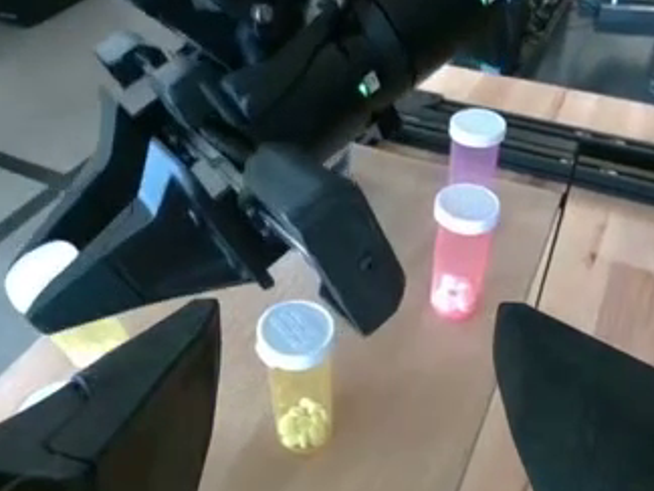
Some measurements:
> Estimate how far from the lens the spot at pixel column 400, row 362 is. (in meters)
around 0.286 metres
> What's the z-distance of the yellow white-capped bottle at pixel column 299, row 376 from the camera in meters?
around 0.222 metres
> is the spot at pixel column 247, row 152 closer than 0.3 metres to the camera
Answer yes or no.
yes
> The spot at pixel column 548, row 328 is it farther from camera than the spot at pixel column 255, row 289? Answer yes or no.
no
